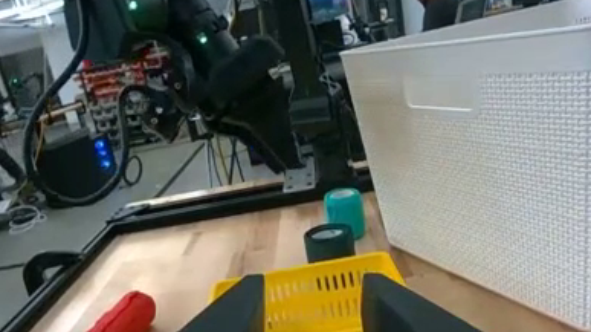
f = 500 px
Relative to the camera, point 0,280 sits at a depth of 2.914 m.
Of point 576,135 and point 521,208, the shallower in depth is point 576,135.
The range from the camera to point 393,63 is 0.399 m.
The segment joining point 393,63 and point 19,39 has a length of 5.198 m.
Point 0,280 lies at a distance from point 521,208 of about 3.317 m.
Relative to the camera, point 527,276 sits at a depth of 0.368 m.
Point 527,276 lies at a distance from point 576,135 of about 0.121 m.
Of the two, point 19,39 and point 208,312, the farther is point 19,39.
